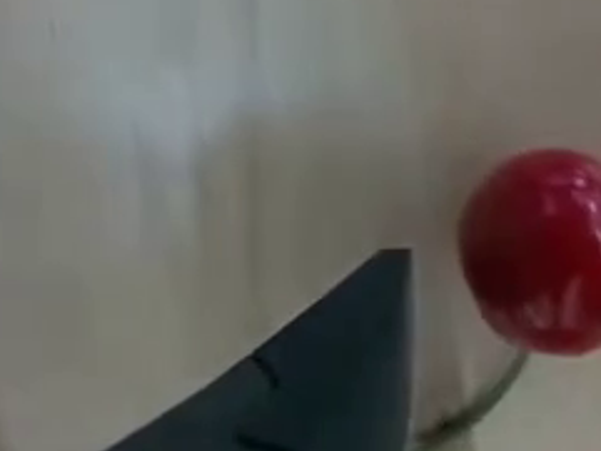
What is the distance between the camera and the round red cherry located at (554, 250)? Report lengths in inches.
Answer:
Around 4.1 in.
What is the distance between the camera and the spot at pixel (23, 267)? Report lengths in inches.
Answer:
Around 4.9 in.
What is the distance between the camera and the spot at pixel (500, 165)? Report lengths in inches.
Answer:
Around 4.4 in.
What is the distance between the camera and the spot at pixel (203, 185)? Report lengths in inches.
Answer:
Around 4.7 in.
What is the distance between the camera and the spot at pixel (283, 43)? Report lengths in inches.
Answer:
Around 4.4 in.
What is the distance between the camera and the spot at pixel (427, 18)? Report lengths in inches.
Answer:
Around 4.3 in.
